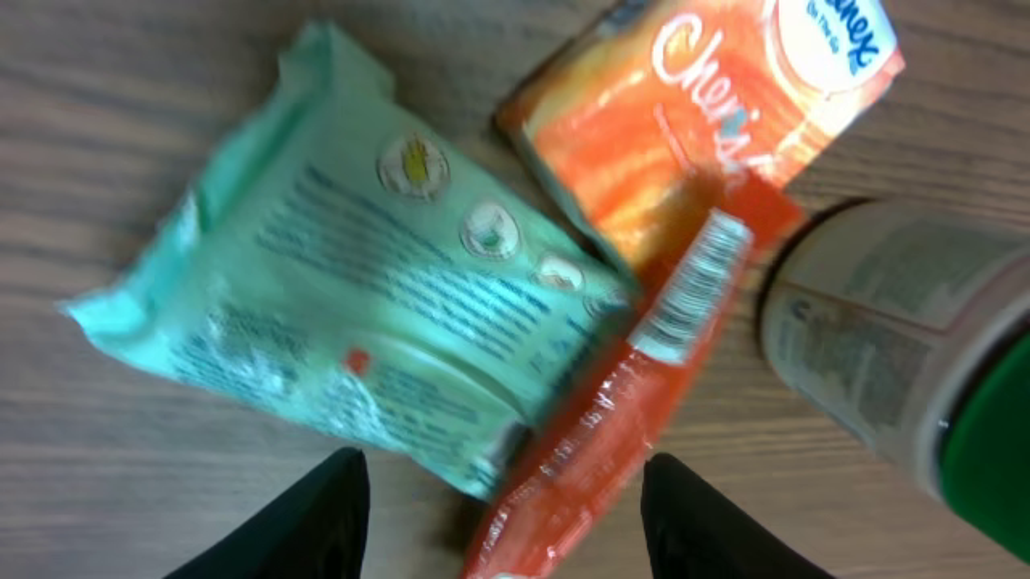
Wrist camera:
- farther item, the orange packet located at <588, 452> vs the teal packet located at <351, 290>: orange packet
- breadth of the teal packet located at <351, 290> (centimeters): 8.7
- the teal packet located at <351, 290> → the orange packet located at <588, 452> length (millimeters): 67
